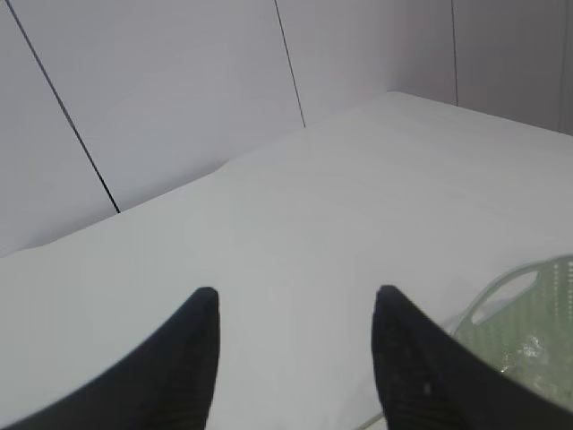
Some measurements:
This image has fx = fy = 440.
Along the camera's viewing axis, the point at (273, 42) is 81.5 cm out.
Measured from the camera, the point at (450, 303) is 43.6 cm away.
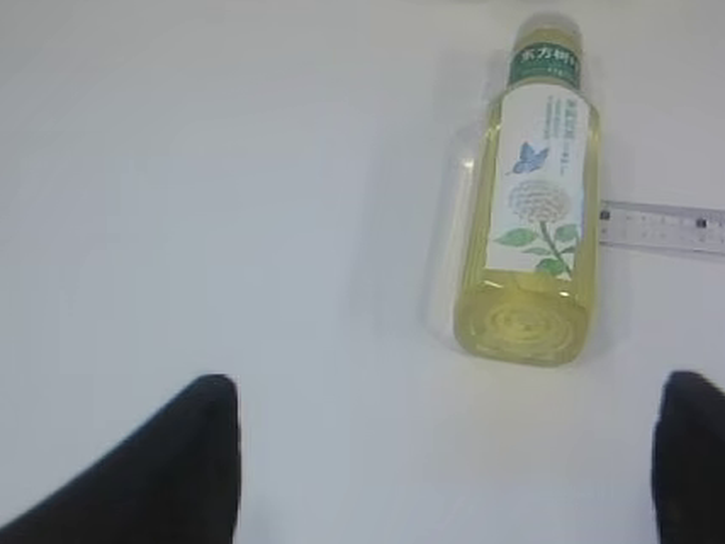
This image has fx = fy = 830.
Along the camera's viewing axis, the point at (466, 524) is 35.8 cm out.
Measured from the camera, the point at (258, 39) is 52.7 cm away.
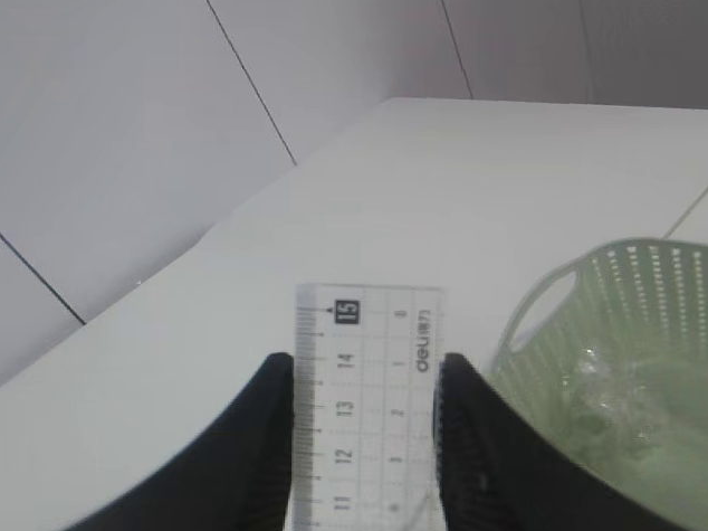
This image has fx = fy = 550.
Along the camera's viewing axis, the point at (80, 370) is 68.1 cm out.
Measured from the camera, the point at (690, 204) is 47.4 cm away.
